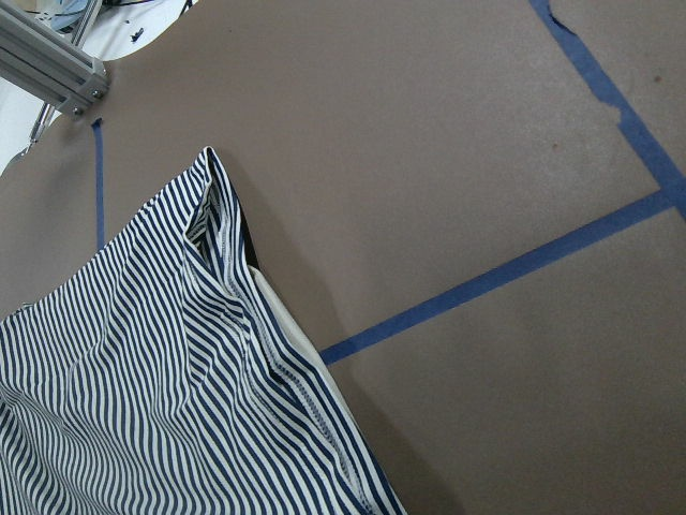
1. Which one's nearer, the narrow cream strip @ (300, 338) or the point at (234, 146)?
the narrow cream strip @ (300, 338)
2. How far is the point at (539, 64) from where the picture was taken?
about 28.0 centimetres
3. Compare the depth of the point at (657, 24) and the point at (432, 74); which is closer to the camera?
the point at (657, 24)
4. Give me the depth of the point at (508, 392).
about 23.4 centimetres
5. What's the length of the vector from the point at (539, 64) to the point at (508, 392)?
about 18.1 centimetres
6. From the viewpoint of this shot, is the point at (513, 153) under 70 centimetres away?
yes
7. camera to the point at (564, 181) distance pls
about 25.1 centimetres
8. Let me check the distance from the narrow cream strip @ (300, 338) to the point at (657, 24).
about 25.4 centimetres
